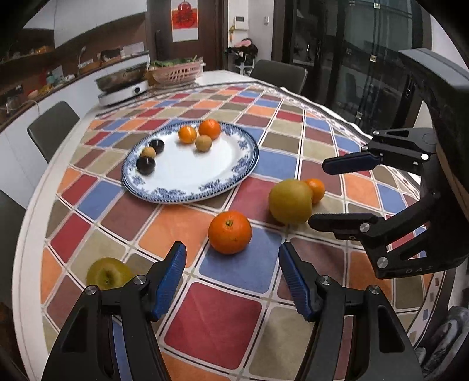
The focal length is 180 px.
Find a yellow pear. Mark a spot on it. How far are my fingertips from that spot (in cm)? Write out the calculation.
Where the fingertips would meet: at (232, 246), depth ≈ 13.1 cm
Yellow pear: at (290, 201), depth ≈ 16.4 cm
Ahead = object depth - fingertip depth = 16.4 - 13.1 = 3.3 cm
Right of the fingertips ≈ 5.5 cm
Down from the fingertips ≈ -3.2 cm
Straight-line distance = √(ahead² + right² + down²) = √(3.3² + 5.5² + (-3.2)²) = 7.2 cm
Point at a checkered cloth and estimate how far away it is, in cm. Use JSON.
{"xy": [217, 322], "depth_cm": 12.4}
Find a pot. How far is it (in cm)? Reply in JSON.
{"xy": [123, 85], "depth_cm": 53.2}
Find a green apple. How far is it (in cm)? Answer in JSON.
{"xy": [108, 274], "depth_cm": 10.9}
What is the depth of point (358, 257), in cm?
15.9
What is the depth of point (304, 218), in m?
0.17
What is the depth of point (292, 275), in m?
0.09
